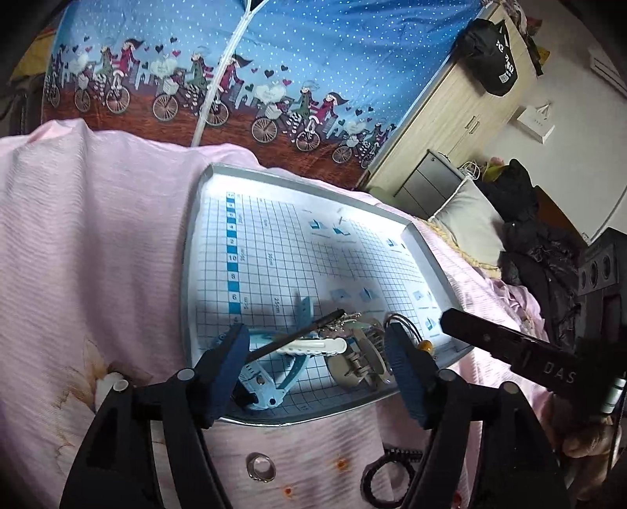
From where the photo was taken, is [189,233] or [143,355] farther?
[189,233]

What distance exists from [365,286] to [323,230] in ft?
0.293

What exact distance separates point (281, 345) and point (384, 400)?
0.126 m

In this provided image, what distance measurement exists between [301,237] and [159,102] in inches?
29.25

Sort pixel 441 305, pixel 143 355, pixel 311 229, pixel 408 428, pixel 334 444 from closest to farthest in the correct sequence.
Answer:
pixel 143 355, pixel 334 444, pixel 408 428, pixel 311 229, pixel 441 305

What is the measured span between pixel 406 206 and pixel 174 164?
1.193 meters

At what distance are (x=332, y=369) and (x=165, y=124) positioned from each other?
0.867 m

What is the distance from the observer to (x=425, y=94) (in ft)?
2.675

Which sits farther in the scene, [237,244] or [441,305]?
[441,305]

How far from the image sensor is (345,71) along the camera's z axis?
62.4 cm

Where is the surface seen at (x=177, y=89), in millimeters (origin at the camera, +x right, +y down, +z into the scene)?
(-437, -554, 518)

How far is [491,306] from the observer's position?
1.376 feet

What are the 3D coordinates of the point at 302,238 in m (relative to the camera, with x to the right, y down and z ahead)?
(-0.014, -0.030, 0.275)

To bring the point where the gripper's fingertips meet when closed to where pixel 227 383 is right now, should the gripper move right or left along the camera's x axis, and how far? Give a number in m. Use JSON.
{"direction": "left", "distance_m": 0.033}

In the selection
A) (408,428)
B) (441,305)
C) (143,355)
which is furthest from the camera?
(441,305)

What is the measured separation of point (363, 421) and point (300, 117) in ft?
2.848

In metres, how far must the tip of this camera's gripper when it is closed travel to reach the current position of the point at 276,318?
0.075

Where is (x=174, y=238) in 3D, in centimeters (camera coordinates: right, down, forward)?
(-12.5, -2.3, 18.8)

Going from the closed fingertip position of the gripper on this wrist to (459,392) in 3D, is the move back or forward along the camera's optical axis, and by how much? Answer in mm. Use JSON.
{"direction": "back", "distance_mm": 69}

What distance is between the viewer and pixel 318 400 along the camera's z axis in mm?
165

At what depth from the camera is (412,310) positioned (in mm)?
299

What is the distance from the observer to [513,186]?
830 millimetres

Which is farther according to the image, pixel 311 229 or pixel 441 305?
pixel 441 305

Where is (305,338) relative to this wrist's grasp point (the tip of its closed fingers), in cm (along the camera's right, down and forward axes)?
(-0.6, 1.9, 3.8)

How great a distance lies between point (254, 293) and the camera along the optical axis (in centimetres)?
20.1

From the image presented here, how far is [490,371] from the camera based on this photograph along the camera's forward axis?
304mm

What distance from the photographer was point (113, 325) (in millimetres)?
115
